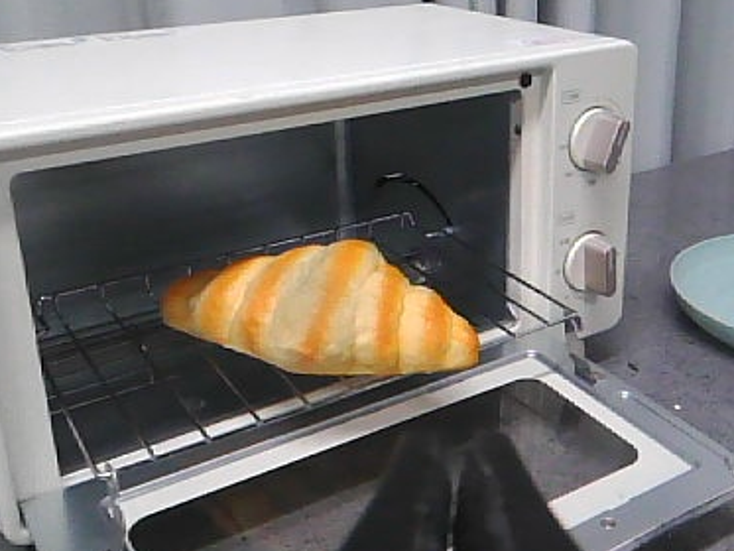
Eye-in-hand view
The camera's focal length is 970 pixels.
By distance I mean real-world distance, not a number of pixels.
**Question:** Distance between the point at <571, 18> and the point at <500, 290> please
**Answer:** About 40.6cm.

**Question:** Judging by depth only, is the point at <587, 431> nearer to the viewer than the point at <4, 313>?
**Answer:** Nope.

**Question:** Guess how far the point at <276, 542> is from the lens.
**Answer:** About 45.9cm.

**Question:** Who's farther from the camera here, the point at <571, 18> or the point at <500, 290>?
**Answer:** The point at <571, 18>.

